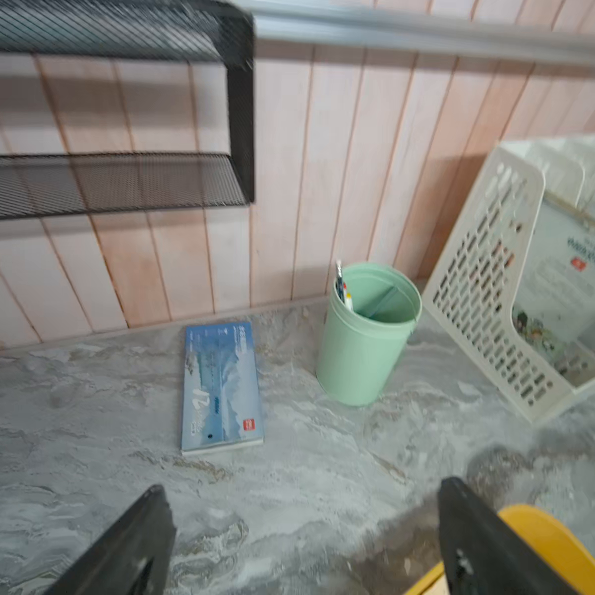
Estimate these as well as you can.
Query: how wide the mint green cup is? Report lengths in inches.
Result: 3.7 inches.
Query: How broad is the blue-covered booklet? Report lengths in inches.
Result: 3.7 inches.
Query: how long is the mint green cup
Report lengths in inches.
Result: 7.1 inches.
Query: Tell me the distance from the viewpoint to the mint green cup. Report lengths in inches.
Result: 15.2 inches.
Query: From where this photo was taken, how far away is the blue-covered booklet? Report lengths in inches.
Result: 16.1 inches.
